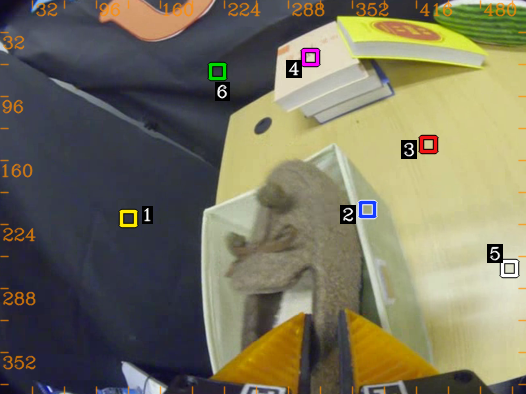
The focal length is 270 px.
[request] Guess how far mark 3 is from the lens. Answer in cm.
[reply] 34
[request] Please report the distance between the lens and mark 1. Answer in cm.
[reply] 81
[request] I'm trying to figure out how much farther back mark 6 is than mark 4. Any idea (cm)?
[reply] 25
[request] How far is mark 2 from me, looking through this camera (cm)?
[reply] 23
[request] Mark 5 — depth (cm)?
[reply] 20
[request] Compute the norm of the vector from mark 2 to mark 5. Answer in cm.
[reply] 20
